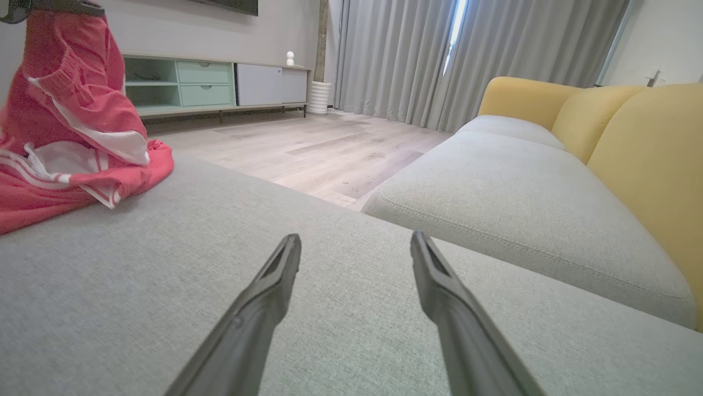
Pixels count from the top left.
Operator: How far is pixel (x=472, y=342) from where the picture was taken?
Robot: 64 mm.
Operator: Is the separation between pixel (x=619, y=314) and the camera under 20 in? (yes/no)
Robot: Yes.
